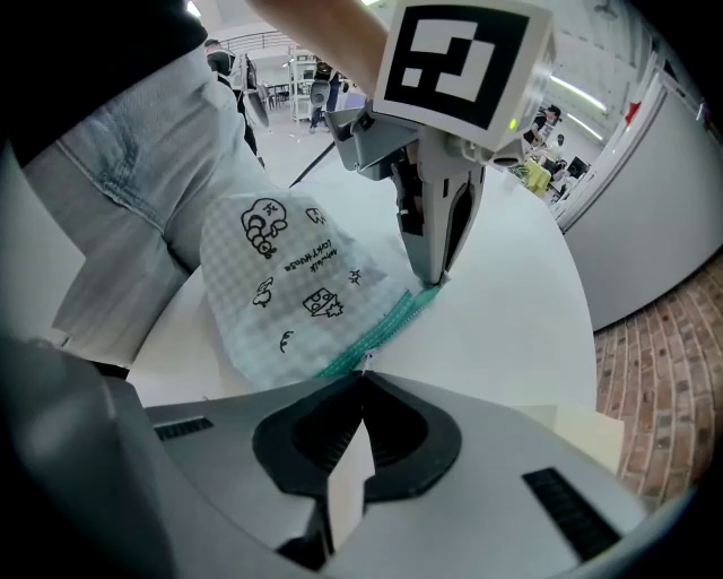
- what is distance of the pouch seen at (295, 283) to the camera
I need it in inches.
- 4.6 in, roughly.
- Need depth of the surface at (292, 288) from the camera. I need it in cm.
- The depth is 11.5 cm.
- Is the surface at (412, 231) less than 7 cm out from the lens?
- No.
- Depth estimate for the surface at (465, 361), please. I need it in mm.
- About 137 mm.
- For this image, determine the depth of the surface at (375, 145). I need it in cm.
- Around 8.6 cm.
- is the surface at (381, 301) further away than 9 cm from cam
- Yes.
